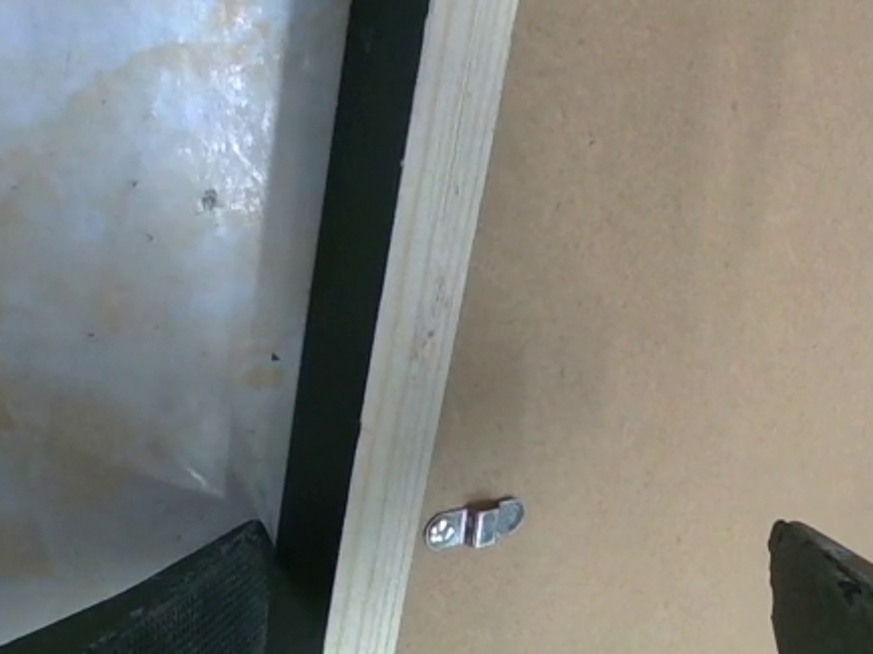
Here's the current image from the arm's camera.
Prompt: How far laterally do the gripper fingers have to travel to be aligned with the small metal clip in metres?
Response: left 0.009 m

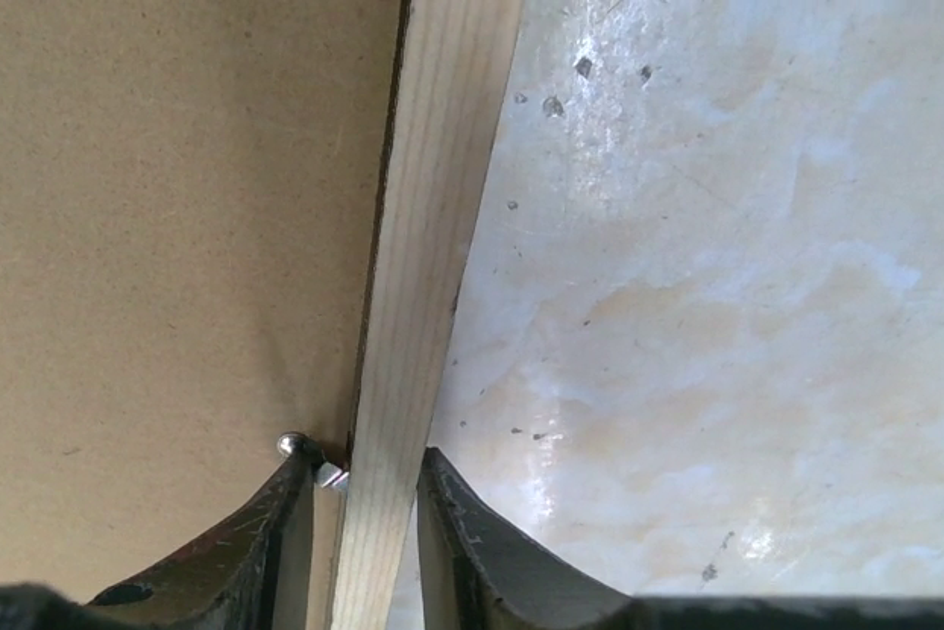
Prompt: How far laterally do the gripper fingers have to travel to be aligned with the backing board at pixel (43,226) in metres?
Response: left 0.058 m

